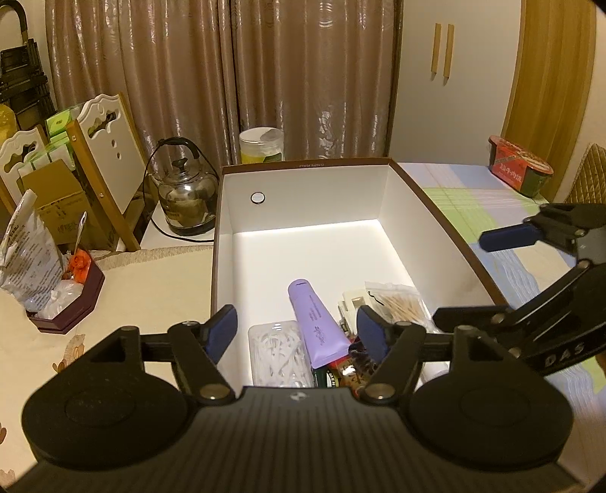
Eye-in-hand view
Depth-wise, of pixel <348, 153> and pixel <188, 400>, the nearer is pixel <188, 400>.
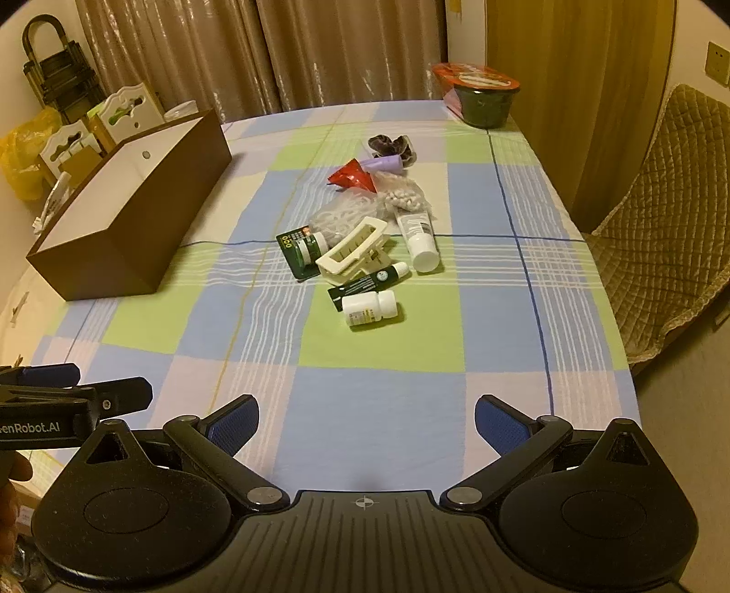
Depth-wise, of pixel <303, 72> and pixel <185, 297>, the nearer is pixel <185, 297>.
